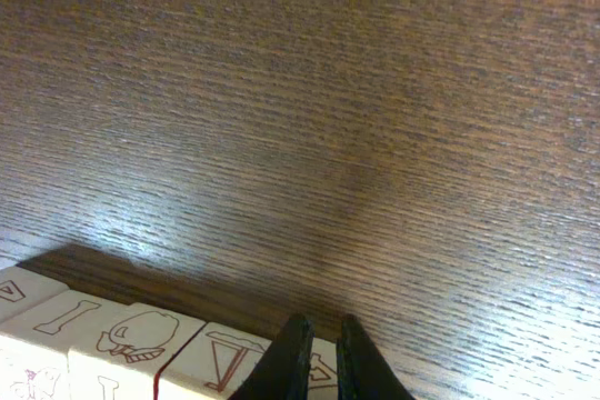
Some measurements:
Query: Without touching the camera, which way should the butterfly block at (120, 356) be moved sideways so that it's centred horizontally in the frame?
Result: right
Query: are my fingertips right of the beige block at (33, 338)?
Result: yes
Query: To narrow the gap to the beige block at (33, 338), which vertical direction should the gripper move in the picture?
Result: down
